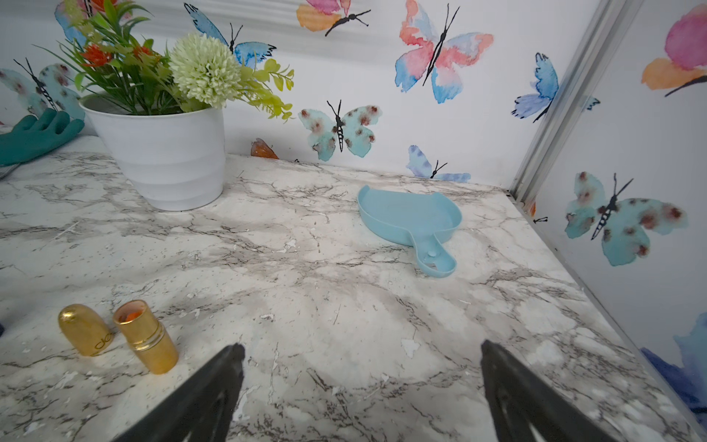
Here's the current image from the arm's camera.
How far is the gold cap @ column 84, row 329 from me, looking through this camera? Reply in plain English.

Somewhere near 171 mm.

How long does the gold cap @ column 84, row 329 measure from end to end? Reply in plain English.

About 39 mm.

